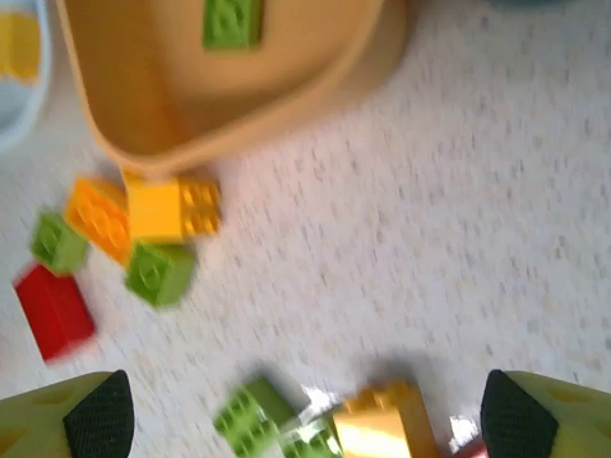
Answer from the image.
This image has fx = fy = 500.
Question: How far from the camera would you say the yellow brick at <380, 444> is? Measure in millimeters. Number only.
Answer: 215

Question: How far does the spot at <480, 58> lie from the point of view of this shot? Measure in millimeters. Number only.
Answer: 218

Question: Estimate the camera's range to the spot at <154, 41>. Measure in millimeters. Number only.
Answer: 296

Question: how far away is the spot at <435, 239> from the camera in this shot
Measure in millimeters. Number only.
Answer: 231

